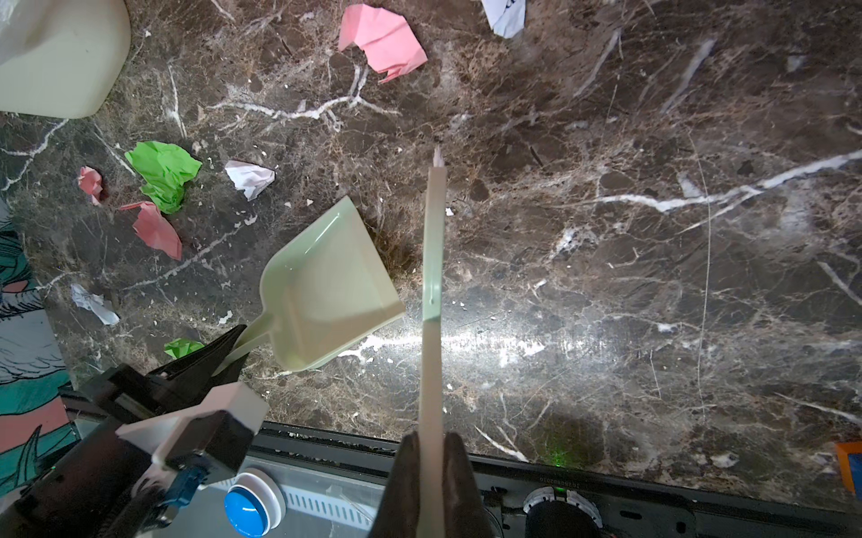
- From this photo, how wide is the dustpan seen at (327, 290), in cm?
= 14.9
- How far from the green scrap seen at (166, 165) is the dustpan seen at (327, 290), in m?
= 0.242
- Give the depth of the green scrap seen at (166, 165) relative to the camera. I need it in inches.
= 13.7
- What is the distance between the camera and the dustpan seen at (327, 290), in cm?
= 31.1
